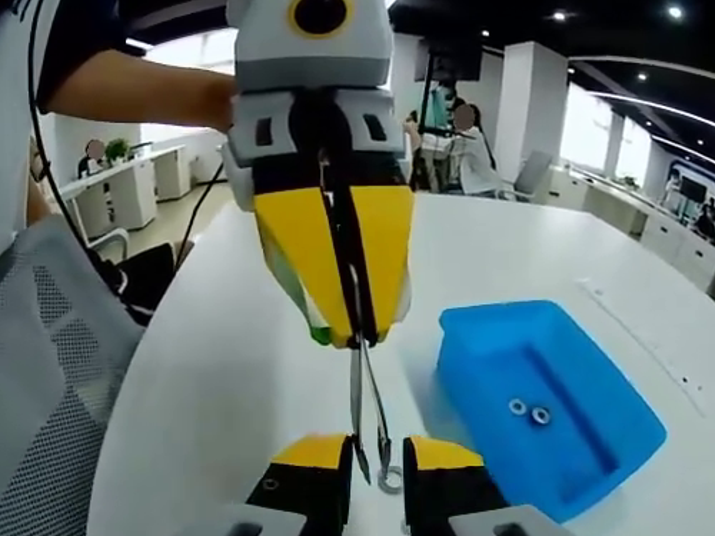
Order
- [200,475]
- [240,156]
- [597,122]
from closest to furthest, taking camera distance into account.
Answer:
[240,156], [200,475], [597,122]

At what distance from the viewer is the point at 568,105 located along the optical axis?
3475 millimetres

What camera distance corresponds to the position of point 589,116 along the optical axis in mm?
3544

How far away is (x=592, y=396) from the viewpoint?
168mm

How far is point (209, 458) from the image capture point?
14.9 cm

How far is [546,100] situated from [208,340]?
457.5 cm

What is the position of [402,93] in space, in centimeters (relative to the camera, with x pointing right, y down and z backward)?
(56.7, -242.9, -365.4)

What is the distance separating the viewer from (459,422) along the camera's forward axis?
0.18 m

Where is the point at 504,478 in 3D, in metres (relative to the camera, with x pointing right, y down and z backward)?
(0.083, 0.119, -0.127)

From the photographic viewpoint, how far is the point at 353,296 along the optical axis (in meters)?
0.08

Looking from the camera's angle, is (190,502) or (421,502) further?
(190,502)

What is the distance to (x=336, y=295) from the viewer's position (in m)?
0.08

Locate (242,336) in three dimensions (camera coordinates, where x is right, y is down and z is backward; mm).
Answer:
(-106, 60, -258)

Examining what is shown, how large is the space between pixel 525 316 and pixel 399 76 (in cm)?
432.0

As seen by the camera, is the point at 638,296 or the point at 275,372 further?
the point at 638,296

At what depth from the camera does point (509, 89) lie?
3.33 meters

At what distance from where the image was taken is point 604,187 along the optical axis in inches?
88.21

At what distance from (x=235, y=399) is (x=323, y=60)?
0.22m

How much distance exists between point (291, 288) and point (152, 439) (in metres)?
0.18

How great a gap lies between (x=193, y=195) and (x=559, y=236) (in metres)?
4.19

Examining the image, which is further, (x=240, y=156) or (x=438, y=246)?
(x=438, y=246)

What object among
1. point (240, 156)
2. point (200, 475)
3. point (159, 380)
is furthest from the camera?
point (159, 380)

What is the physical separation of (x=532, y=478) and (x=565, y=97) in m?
4.85
